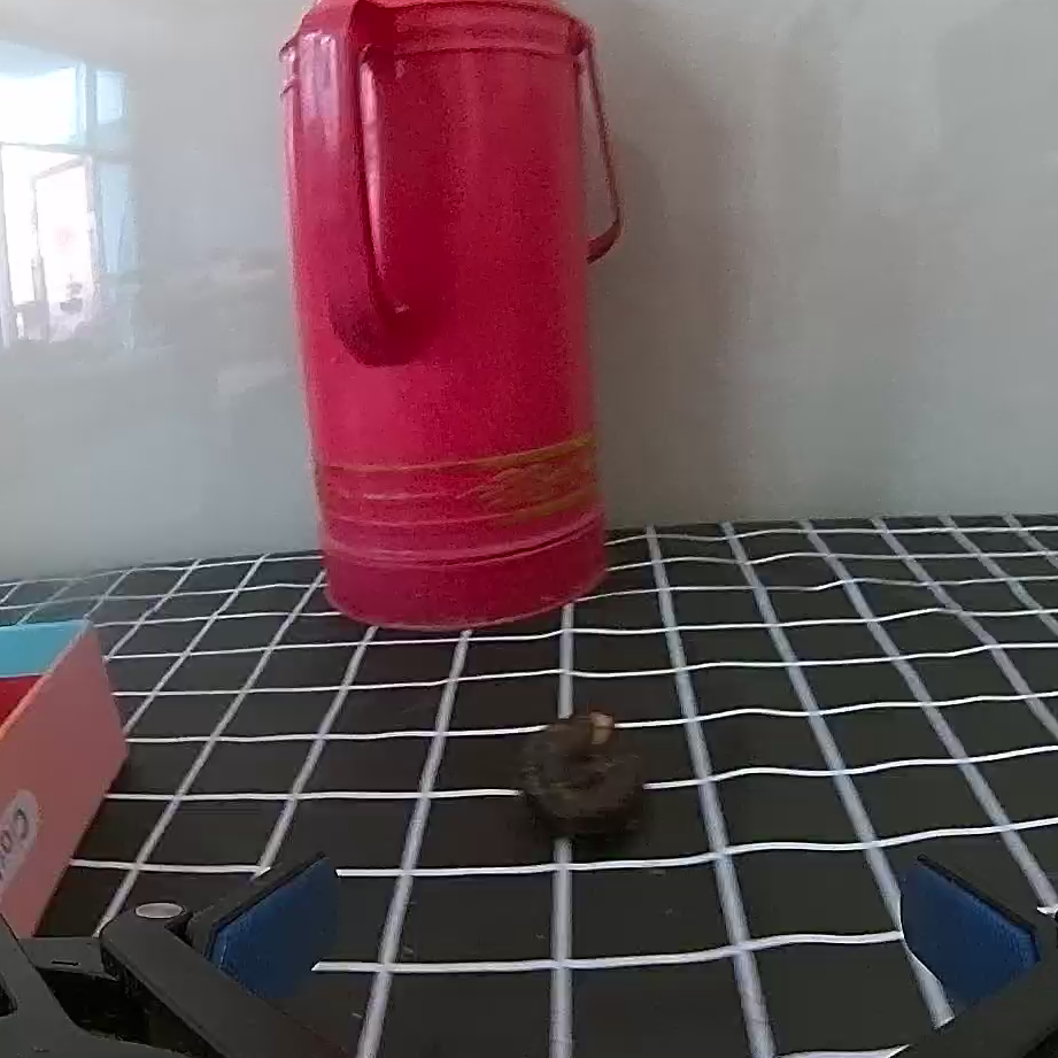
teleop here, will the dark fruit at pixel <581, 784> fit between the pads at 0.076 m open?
Yes
